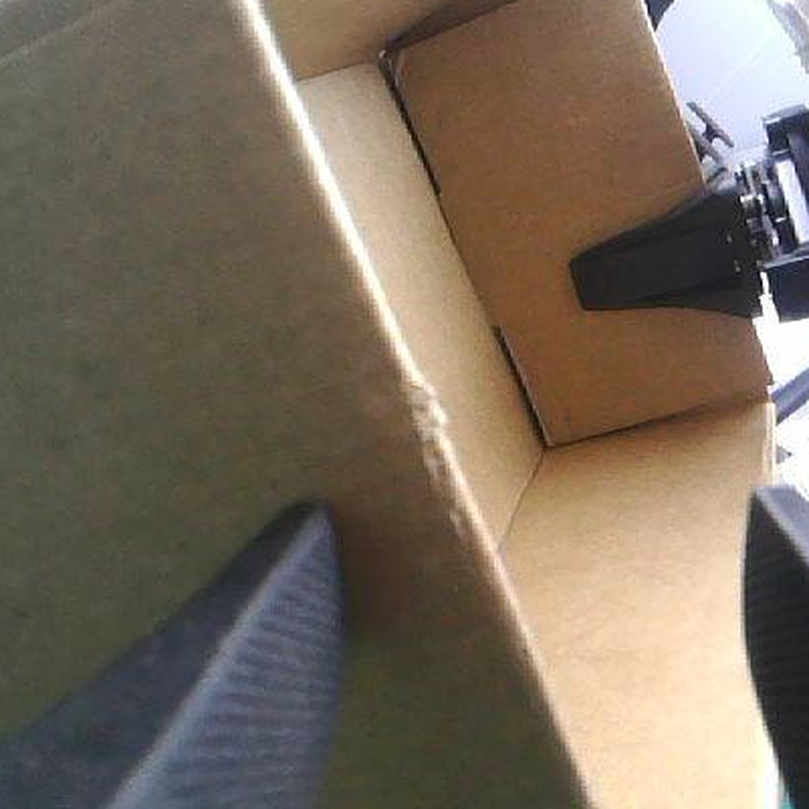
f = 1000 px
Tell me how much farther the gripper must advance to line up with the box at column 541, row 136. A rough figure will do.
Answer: Something like 24 centimetres.
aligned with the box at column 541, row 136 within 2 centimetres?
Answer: Yep.
